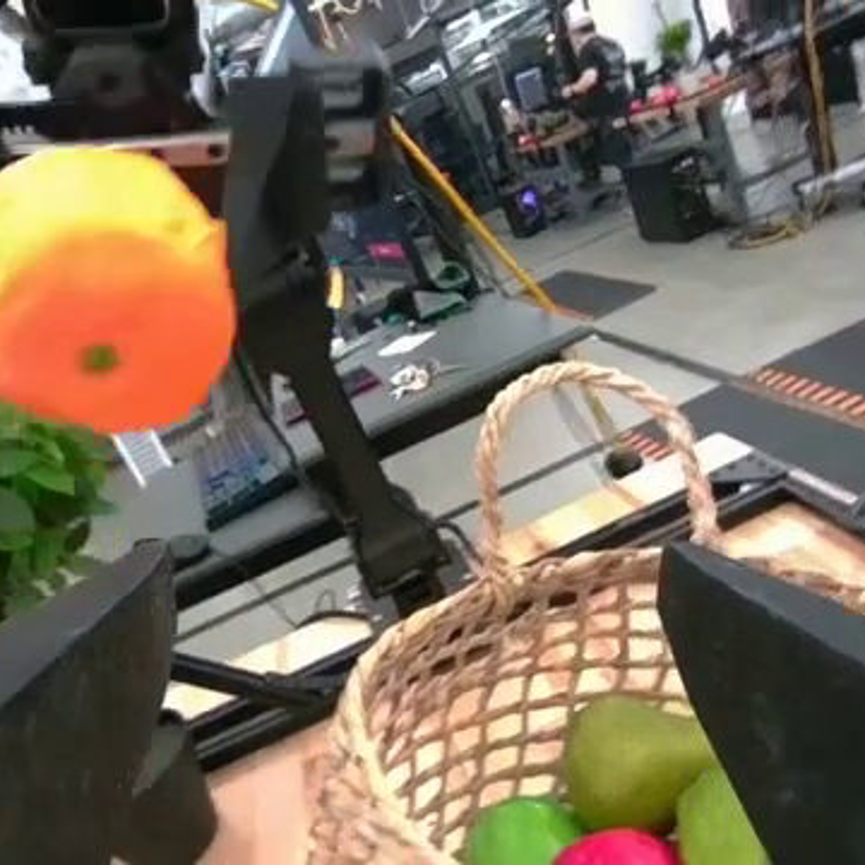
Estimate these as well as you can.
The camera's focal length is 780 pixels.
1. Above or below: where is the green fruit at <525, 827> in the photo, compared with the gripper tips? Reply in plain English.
The green fruit at <525, 827> appears below the gripper tips in the photo.
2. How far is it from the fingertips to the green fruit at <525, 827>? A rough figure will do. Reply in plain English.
It's 38 cm.
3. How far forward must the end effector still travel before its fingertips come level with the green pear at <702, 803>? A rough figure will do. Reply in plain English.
The green pear at <702, 803> is 18 cm ahead.
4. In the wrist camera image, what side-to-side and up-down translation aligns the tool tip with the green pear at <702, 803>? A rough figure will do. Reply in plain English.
Just 15 cm right and 23 cm down.
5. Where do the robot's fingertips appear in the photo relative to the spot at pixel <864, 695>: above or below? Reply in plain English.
In the photo, the robot's fingertips are above the spot at pixel <864, 695>.
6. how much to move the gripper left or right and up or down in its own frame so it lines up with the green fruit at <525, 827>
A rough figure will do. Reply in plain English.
Move 8 cm right and 30 cm down.
